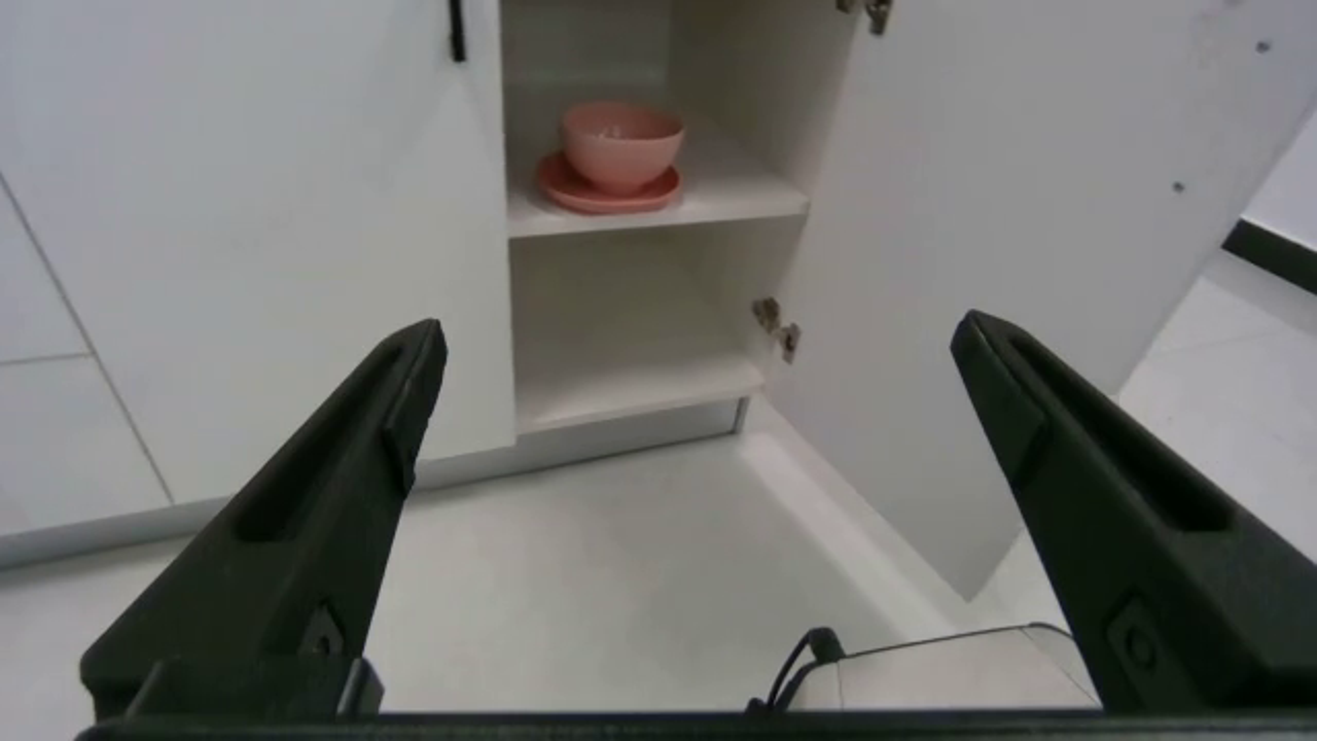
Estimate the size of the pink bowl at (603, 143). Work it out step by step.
Real span: about 12.6 cm
Edge pixels: (563, 134), (672, 161)
Span in the image = sqrt((672 - 563)^2 + (161 - 134)^2) = 112 px
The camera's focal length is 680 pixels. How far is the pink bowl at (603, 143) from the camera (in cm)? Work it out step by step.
Depth = focal length * real span / span in the image = 680 * 12.6 / 112 = 76.5 cm
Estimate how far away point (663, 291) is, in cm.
114.8
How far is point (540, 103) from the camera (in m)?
1.01
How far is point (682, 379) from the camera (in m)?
1.00
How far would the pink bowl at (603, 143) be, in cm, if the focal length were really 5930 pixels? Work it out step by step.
Depth = focal length * real span / span in the image = 5930 * 12.6 / 112 = 667.1 cm
